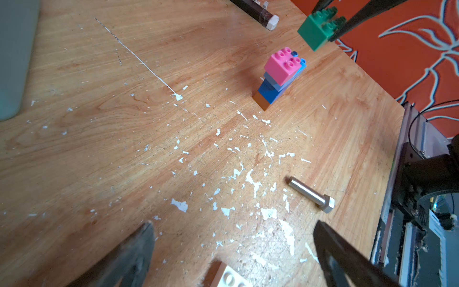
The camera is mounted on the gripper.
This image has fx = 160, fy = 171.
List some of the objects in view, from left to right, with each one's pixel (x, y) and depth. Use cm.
orange toy brick: [261, 100], 27.7 cm
blue toy brick: [269, 93], 26.1 cm
pink toy brick: [281, 65], 21.6 cm
metal hex bolt: [326, 203], 22.2 cm

